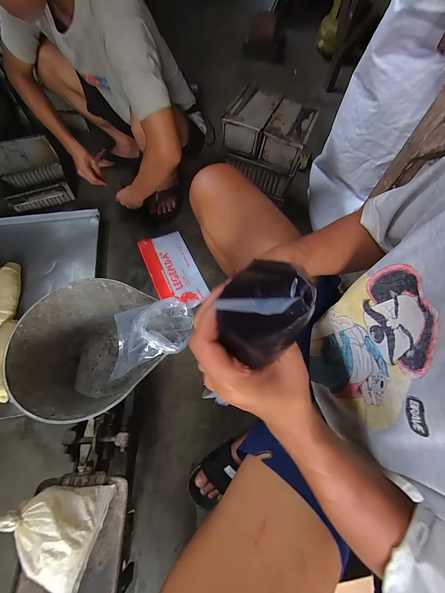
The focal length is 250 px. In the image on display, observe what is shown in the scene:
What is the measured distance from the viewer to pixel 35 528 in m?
0.37

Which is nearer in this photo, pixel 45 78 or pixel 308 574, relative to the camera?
pixel 308 574

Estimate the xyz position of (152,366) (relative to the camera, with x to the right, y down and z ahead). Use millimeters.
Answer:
(-116, 116, 414)

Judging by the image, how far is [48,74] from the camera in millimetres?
782

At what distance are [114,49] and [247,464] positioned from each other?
0.85 metres

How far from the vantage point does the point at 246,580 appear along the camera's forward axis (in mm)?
257

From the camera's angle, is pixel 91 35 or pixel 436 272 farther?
pixel 91 35

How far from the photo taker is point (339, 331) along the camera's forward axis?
1.236ft

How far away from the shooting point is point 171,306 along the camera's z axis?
0.45m

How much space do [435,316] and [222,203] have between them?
34.1cm

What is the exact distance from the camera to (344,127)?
724 mm

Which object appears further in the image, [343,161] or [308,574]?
[343,161]

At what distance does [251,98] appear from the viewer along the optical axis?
2.336 feet

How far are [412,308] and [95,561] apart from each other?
59.6cm

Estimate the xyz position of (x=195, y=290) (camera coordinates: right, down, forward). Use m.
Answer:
(-0.087, -0.021, 0.810)

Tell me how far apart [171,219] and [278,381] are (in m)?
0.88

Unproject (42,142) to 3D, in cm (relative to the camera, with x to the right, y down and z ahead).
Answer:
(-61.4, -52.8, 85.0)

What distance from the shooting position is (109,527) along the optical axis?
419 mm

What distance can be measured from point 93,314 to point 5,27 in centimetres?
80.4

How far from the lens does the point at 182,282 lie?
2.694 ft

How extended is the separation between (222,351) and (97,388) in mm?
425

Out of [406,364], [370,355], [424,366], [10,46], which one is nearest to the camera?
[424,366]

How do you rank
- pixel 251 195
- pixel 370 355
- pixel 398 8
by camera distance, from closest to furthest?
1. pixel 370 355
2. pixel 251 195
3. pixel 398 8
